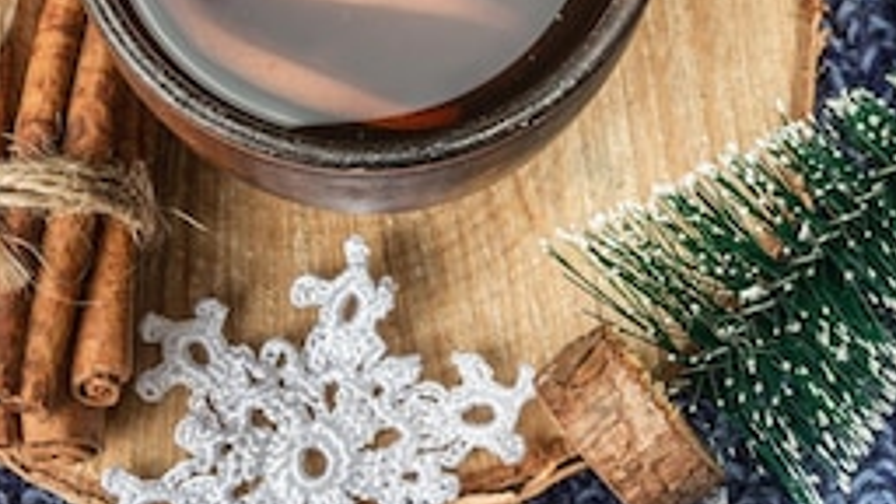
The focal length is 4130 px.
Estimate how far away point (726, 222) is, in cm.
61.3
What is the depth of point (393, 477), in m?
0.635
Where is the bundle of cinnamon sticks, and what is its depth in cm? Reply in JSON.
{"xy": [22, 194], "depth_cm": 62.1}
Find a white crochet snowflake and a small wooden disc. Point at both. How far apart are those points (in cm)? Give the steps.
White crochet snowflake: pixel (316, 467), depth ≈ 64.5 cm
Small wooden disc: pixel (246, 236), depth ≈ 63.7 cm
Gap across the image ≈ 3.8 cm
Depth gap = 64.5 - 63.7 = 0.8 cm
Straight-line distance = √(gap across the image² + depth gap²) = √(3.8² + 0.8²) = 3.9 cm
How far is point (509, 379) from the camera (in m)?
0.630
